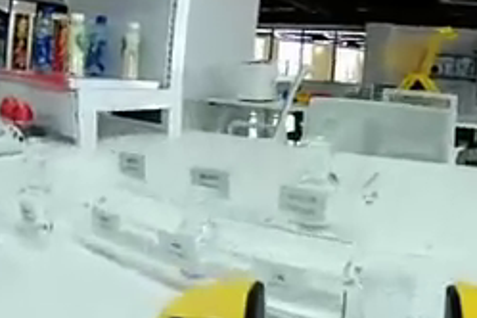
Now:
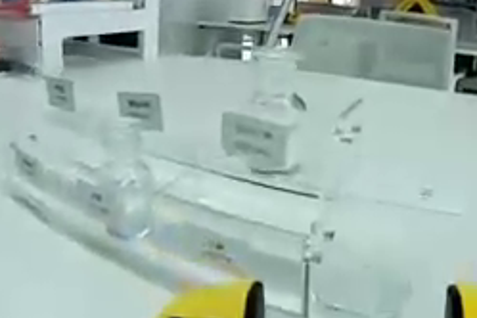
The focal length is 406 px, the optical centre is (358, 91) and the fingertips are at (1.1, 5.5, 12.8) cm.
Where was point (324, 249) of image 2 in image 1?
[355, 279]
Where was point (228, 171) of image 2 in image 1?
[276, 225]
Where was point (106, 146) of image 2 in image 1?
[177, 209]
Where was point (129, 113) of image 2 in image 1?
[200, 184]
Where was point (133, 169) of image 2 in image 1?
[202, 226]
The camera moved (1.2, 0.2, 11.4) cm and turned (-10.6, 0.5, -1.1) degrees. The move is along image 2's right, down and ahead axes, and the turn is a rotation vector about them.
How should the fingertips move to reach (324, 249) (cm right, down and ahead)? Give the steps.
Same point in image 1: (355, 279)
Lens distortion: too large to triangulate
Depth ≈ 24.0 cm
Right of the camera ≈ -2.1 cm
Down from the camera ≈ 10.0 cm
From the fingertips = (right, down, depth) - fingertips = (-2.1, 10.0, 24.0) - (1.1, 5.5, 12.8) = (-3.2, 4.5, 11.2) cm
Between the fingers? no
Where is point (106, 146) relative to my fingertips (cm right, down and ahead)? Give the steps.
Same point in image 1: (177, 209)
Lens distortion: too large to triangulate
Depth ≈ 27.5 cm
Right of the camera ≈ -20.1 cm
Down from the camera ≈ 4.4 cm
From the fingertips = (right, down, depth) - fingertips = (-20.1, 4.4, 27.5) - (1.1, 5.5, 12.8) = (-21.2, -1.1, 14.7) cm
Between the fingers? no
